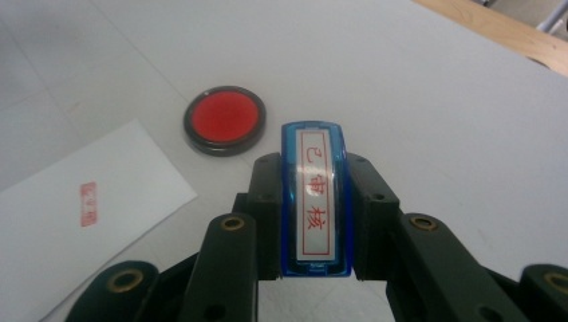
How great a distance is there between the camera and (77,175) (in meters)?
0.228

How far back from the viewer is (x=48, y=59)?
30.0 centimetres

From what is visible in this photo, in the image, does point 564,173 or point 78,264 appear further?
point 564,173

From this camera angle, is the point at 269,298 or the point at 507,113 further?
the point at 507,113

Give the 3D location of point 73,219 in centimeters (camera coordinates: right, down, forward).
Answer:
(-15.2, 4.3, 20.9)

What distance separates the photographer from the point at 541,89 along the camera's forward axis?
0.282 meters

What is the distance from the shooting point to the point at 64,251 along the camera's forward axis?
0.644ft

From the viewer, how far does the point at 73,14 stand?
0.342m

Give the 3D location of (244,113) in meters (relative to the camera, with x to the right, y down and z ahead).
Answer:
(-0.033, -0.040, 0.246)

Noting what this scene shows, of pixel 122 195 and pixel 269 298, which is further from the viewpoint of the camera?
pixel 122 195

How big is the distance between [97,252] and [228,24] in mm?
266

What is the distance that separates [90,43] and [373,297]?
1.199 feet

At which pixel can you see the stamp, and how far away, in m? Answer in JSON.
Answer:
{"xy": [315, 195], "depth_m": 0.080}

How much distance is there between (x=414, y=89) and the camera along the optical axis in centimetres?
28.0

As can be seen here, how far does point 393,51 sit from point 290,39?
112 millimetres

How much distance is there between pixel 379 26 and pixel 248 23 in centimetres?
15.2

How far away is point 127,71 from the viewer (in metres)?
0.291

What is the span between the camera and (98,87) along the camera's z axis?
0.279m
